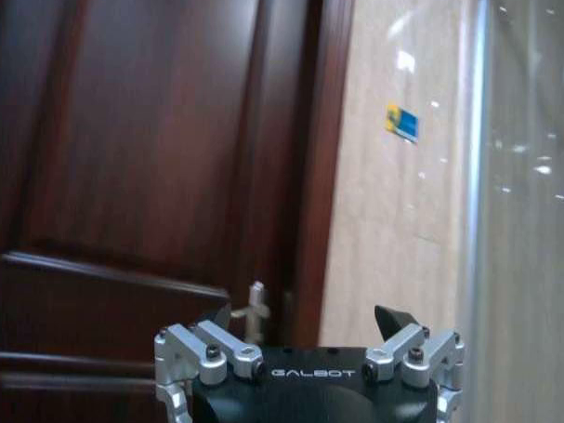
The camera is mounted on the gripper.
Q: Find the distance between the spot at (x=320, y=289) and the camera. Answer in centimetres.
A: Approx. 69.5 cm
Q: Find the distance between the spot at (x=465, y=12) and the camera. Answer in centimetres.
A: Approx. 103.6 cm
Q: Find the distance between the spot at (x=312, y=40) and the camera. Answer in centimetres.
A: Approx. 83.5 cm
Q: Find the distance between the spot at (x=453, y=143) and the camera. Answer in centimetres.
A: Approx. 96.1 cm
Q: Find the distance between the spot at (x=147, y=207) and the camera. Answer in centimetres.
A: Approx. 67.3 cm
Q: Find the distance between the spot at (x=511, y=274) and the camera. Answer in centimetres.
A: Approx. 103.4 cm
